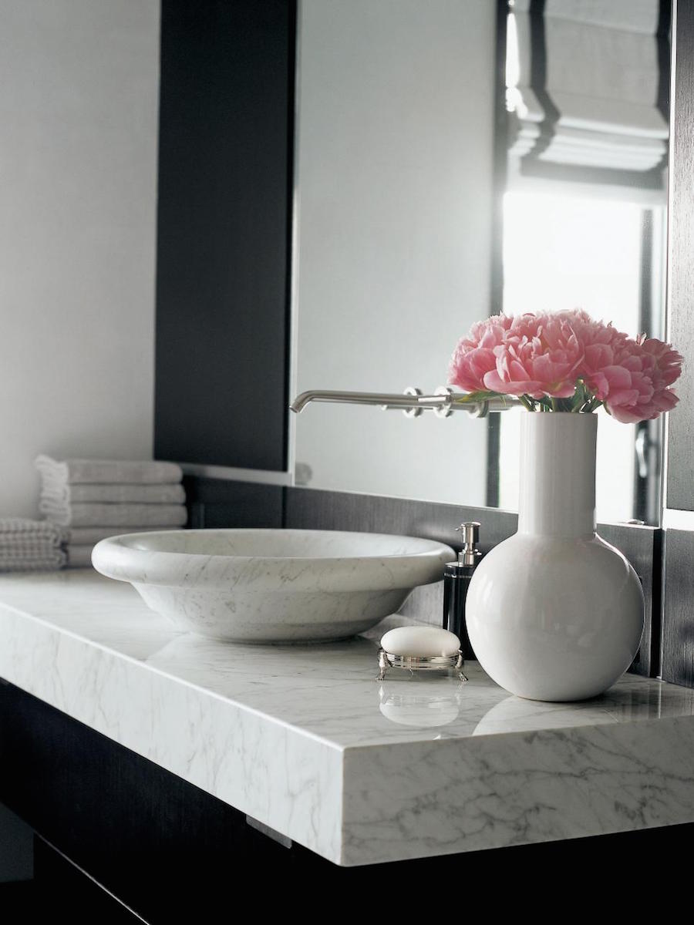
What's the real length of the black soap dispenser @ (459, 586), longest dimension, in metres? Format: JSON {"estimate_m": 0.18}
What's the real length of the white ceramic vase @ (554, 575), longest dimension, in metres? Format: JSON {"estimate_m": 0.32}
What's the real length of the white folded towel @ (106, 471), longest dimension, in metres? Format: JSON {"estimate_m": 0.27}
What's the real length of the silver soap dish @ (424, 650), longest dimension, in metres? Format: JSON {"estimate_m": 0.10}
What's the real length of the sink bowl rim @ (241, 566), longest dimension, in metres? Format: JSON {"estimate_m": 0.45}
